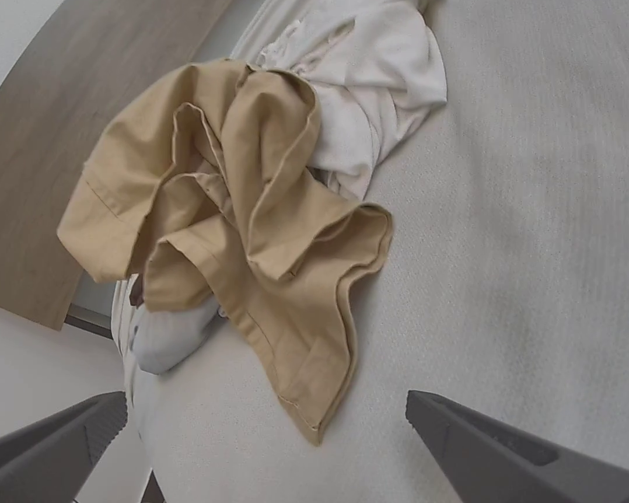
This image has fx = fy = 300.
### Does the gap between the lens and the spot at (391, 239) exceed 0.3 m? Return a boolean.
False

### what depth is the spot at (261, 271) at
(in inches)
6.7 in.

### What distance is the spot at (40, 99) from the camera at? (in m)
0.472 m.

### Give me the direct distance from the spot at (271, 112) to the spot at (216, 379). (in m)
0.201 m.

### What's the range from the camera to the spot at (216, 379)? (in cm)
22.4 cm.

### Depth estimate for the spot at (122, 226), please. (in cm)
19.1 cm.

